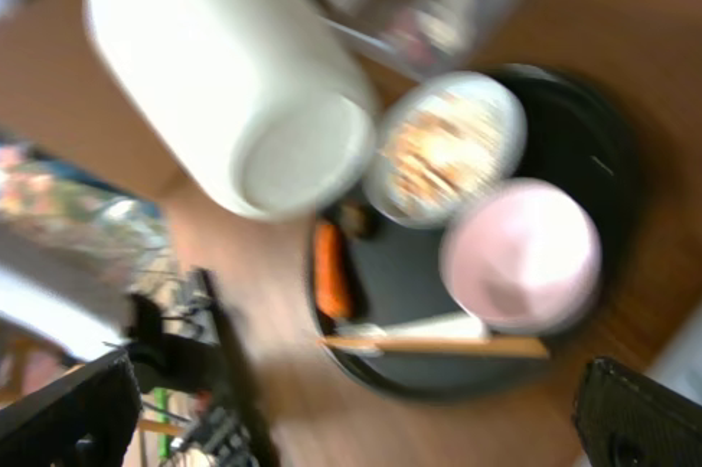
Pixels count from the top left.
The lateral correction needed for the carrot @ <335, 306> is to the left.
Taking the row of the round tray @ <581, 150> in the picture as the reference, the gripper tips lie below it.
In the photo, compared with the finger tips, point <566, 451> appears lower.
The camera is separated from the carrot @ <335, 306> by 19.8 inches.
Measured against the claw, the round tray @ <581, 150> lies right.
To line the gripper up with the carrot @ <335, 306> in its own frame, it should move 1.0 inches left and 9.2 inches down.
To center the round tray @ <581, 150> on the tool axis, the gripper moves 7.9 inches right and 2.3 inches down.
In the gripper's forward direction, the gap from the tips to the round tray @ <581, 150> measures 13.2 inches.
